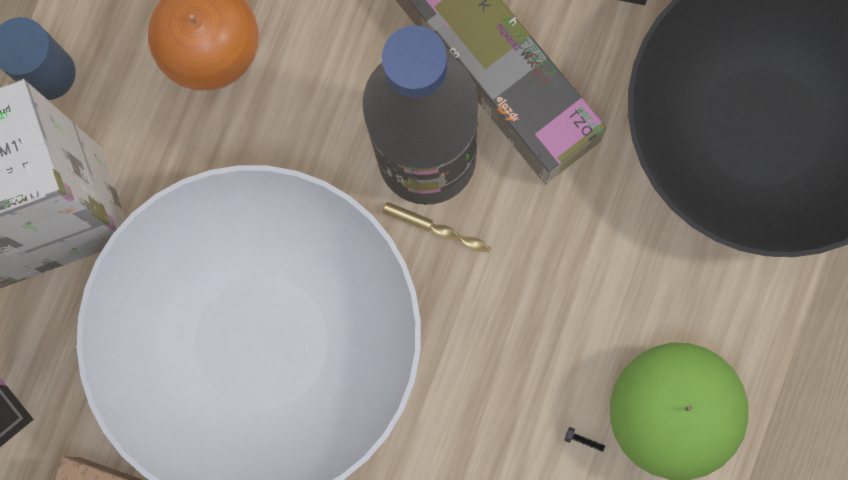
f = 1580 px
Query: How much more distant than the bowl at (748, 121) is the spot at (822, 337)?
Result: Approx. 729 millimetres.
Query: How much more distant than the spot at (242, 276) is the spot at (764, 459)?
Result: Approx. 718 millimetres.
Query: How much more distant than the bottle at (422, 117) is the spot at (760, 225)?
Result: Approx. 145 millimetres.
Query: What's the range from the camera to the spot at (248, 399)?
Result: Approx. 933 millimetres.
